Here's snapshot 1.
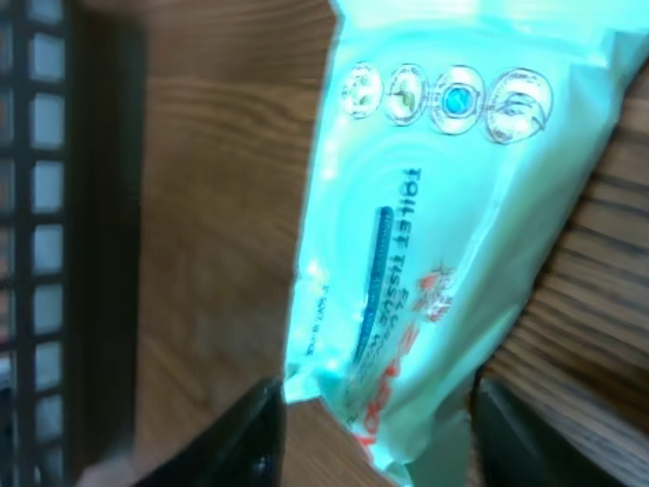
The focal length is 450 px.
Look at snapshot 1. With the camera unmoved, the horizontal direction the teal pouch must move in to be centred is left.
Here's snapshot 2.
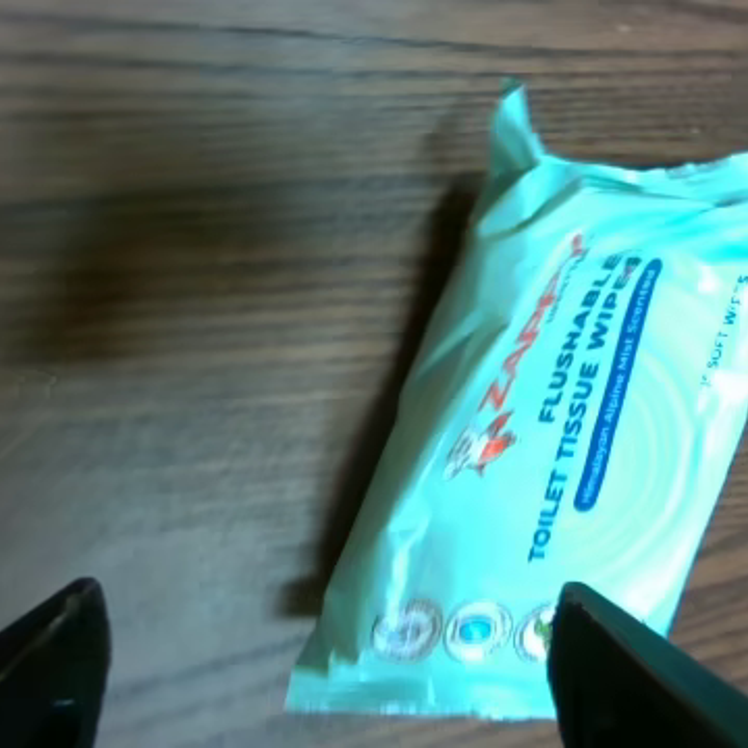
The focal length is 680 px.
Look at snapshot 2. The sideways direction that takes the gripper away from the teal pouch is left.
